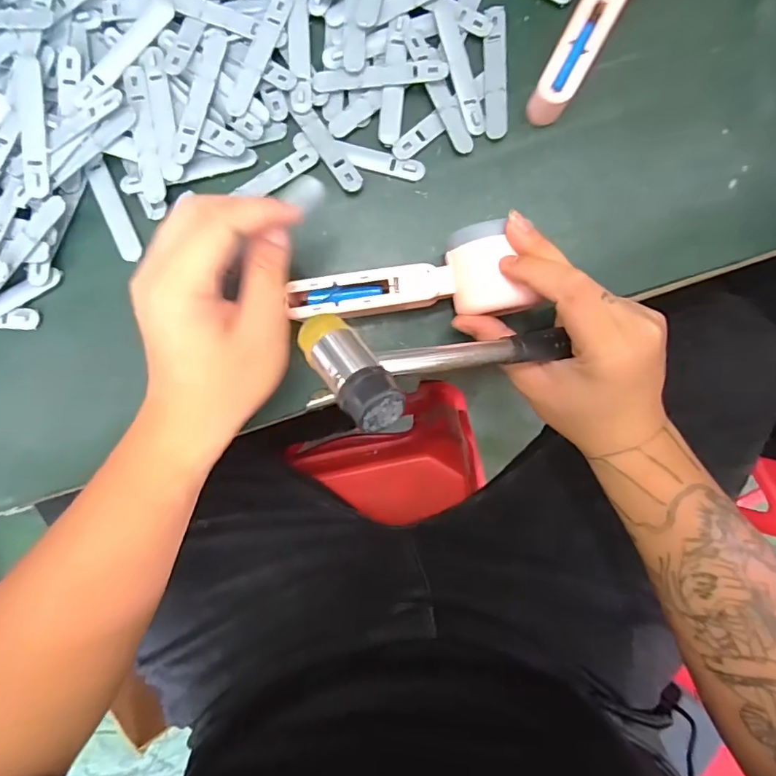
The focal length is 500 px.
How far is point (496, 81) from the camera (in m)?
0.356
